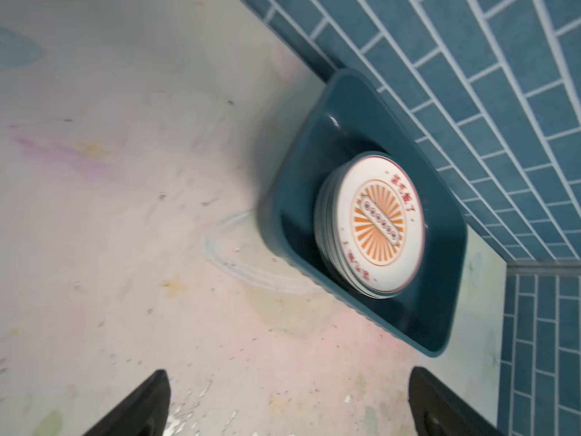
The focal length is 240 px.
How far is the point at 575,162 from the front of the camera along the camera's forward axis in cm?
40.4

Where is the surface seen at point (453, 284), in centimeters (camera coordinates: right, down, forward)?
(27.0, 10.4, 39.9)

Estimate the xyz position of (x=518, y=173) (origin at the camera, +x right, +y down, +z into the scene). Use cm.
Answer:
(41.5, -7.4, 45.6)

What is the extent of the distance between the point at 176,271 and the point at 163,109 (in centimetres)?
15.6

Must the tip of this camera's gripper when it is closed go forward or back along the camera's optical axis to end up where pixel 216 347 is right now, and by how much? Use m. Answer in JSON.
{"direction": "forward", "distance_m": 0.163}

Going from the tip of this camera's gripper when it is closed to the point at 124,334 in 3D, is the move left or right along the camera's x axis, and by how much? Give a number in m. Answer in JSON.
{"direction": "left", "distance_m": 0.149}

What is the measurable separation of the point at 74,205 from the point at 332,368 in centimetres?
34.4

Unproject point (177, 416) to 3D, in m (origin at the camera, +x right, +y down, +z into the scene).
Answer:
(-0.111, 0.182, 0.224)

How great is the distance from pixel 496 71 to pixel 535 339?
2.312 ft

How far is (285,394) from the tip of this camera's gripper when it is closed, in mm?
246

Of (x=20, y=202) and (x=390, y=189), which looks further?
(x=390, y=189)

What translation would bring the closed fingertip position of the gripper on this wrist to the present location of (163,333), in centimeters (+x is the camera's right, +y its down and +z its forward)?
(-12.2, 4.7, 13.9)

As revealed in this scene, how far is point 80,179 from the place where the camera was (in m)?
0.214

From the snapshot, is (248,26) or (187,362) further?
(248,26)

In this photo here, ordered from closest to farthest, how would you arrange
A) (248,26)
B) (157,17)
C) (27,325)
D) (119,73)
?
(27,325) → (119,73) → (157,17) → (248,26)

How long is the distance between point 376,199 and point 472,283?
0.441 metres

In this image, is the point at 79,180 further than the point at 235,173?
No

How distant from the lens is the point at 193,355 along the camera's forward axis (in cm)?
23.9

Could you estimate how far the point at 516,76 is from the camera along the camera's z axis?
32.9cm

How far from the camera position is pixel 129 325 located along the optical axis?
215mm

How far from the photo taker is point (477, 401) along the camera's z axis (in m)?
0.539

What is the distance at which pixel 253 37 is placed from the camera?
331mm

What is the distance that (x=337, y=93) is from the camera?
33.3 cm

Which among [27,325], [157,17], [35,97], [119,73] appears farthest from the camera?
[157,17]

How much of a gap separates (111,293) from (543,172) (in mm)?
656

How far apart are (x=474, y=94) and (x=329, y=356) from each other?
0.402 meters

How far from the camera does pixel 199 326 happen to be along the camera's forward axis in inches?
9.69
